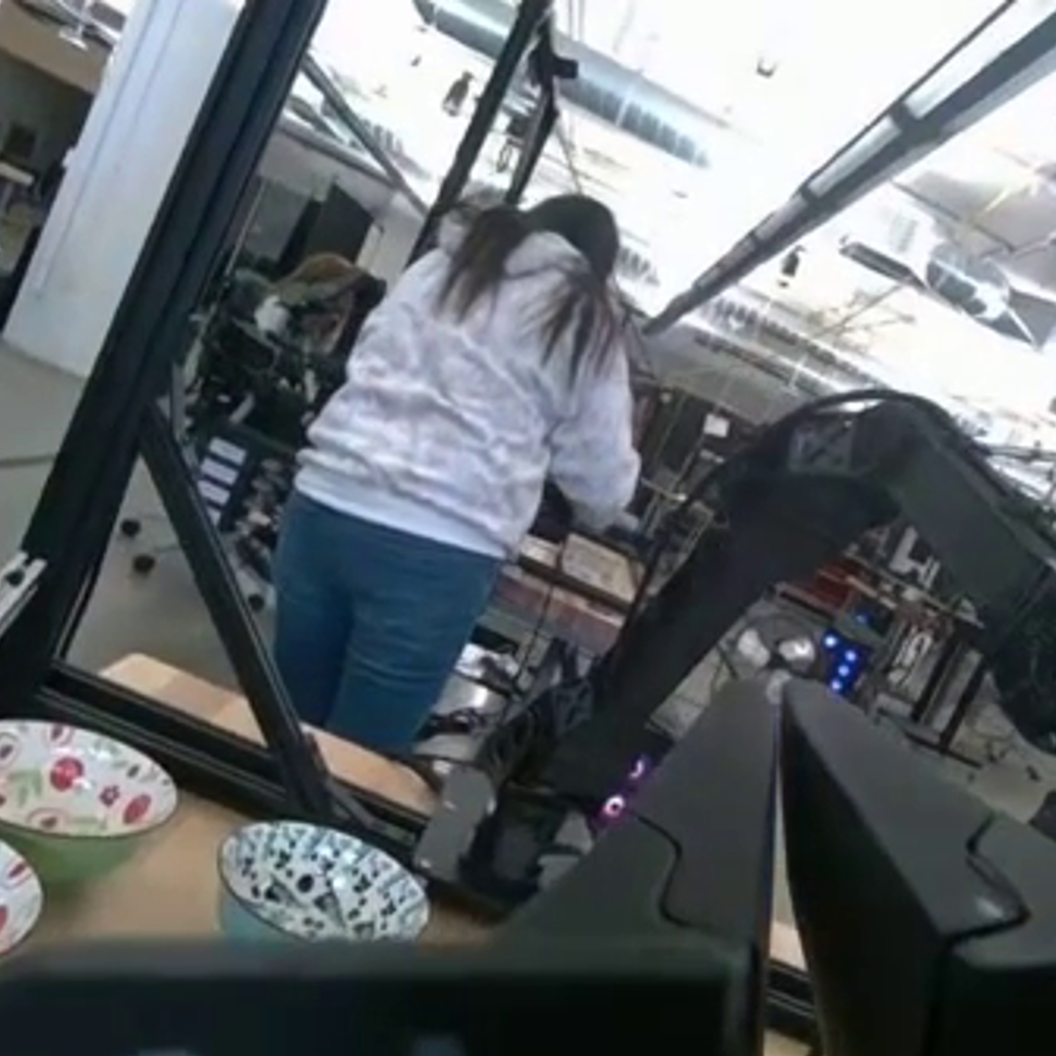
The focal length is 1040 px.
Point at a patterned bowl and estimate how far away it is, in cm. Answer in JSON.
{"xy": [319, 884], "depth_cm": 62.5}
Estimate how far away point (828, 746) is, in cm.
8.7
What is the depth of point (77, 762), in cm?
61.6
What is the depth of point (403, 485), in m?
1.405
